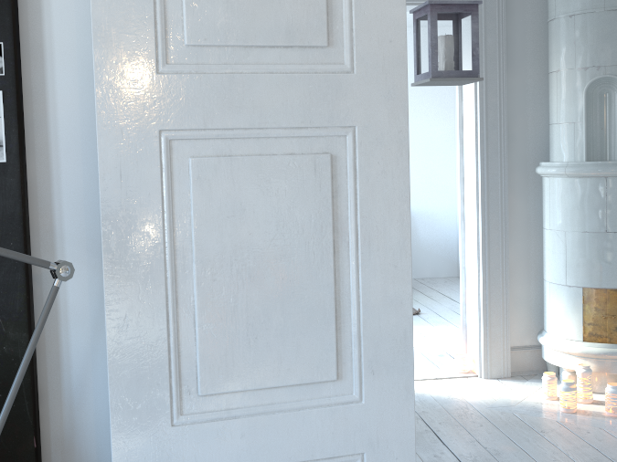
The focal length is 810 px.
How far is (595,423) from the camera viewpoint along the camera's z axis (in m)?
4.24

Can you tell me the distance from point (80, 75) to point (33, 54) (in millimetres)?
108

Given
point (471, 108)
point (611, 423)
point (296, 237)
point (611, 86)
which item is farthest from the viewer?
point (471, 108)

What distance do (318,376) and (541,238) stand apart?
145 inches

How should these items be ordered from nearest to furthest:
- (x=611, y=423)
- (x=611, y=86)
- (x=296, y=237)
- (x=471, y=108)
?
(x=296, y=237) → (x=611, y=423) → (x=611, y=86) → (x=471, y=108)

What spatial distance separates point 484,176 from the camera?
16.4 ft

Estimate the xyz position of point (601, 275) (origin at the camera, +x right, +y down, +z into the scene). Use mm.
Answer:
(1642, 248, 4588)

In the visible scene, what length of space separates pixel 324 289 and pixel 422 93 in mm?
7548

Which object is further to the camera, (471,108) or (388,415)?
(471,108)

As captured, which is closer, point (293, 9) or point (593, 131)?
point (293, 9)

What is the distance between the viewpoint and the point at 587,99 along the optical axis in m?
4.62

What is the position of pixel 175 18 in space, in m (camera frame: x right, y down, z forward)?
(-0.27, -0.43, 1.61)

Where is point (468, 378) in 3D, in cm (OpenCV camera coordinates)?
(100, 93, 513)

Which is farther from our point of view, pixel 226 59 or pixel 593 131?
pixel 593 131

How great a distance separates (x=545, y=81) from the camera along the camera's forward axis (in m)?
5.05

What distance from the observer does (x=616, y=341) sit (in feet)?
15.1

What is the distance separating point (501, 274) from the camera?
5.06m

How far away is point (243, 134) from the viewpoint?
167cm

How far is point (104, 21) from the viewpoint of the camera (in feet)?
5.13

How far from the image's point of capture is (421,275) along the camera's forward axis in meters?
9.19

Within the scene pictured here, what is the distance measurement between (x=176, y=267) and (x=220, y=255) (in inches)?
3.7

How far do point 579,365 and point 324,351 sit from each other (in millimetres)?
3216

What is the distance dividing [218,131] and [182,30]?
0.21m
